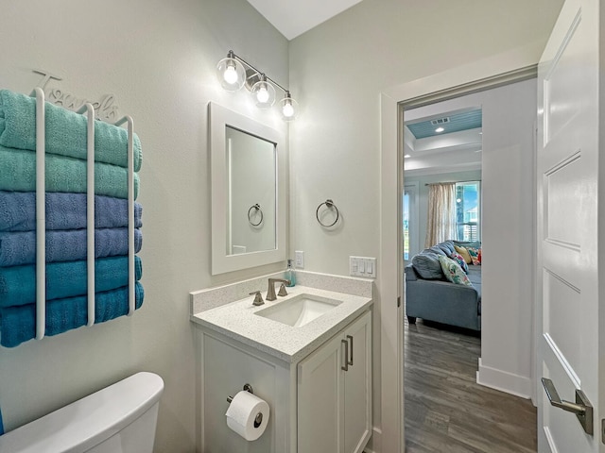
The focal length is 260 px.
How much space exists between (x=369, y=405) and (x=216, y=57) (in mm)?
2130

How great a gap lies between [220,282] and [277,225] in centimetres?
55

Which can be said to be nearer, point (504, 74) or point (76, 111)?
point (76, 111)

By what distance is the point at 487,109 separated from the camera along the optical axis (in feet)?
7.30

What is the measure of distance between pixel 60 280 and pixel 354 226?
1.35 meters

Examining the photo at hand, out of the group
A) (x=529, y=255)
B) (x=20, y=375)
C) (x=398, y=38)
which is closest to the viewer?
(x=20, y=375)

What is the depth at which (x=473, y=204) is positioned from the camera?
249 inches

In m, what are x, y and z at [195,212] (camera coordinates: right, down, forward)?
(-0.54, -0.07, 1.30)

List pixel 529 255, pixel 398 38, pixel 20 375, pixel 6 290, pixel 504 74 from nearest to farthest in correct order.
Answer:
pixel 6 290, pixel 20 375, pixel 504 74, pixel 398 38, pixel 529 255

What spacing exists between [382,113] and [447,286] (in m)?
2.46

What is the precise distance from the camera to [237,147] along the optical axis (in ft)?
4.97

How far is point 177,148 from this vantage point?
1228 millimetres

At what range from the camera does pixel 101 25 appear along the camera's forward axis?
0.99 meters

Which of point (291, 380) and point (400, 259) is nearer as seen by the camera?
point (291, 380)

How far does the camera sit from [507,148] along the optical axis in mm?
2107

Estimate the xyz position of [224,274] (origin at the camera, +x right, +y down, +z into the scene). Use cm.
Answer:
(-44, 27, 146)

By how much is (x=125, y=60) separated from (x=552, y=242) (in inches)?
69.8

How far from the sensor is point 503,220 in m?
2.13

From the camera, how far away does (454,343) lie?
2.90 meters

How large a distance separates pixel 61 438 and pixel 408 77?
2.04m

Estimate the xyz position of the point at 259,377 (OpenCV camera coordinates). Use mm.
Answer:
(-173, 610, 1042)

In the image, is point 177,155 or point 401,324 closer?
point 177,155

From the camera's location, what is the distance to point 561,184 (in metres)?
0.83
